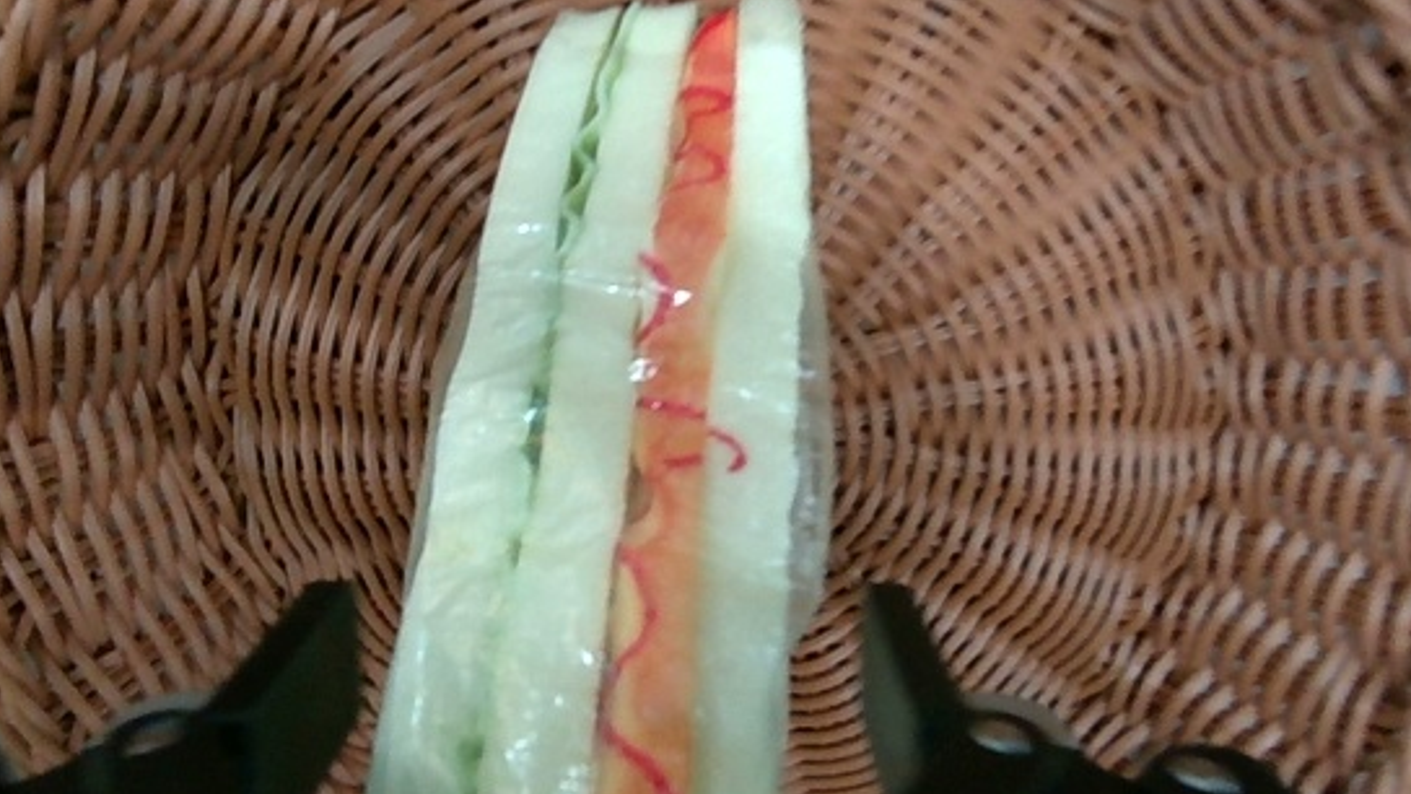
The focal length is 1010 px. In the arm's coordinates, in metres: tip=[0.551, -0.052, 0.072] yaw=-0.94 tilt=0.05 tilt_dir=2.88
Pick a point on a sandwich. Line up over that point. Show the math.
Sandwich: at (634, 486)
Spot straight below the gripper: (617, 613)
Offset right in the image ≈ 0.006 m
Offset up in the image ≈ 0.033 m
Image right, in the arm's axes = (cos(yaw), sin(yaw)) = (cos(-0.94), sin(-0.94)) = (0.590, -0.808)
Image up, in the arm's axes = (-sin(yaw), cos(yaw)) = (0.808, 0.590)
Move = offset right × image right + offset up × image up = 0.006 × (0.590, -0.808) + 0.033 × (0.808, 0.590) = (0.030, 0.015) m
Target = tip + move = (0.551, -0.052) + (0.030, 0.015) = (0.581, -0.037) m
Distance to move = √(0.030² + 0.015²) = 0.034 m
Lined up before the move (within 0.02 m)? 0.034 ≥ 0.02, so no
